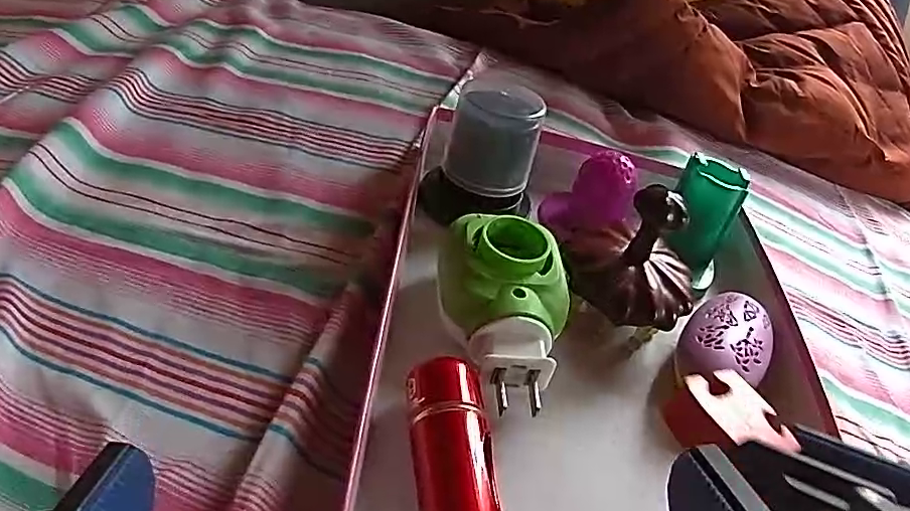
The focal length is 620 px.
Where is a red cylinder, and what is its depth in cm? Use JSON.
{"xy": [455, 488], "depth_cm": 17.5}
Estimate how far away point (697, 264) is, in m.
0.31
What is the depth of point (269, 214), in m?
0.30
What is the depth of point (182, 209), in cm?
29.1
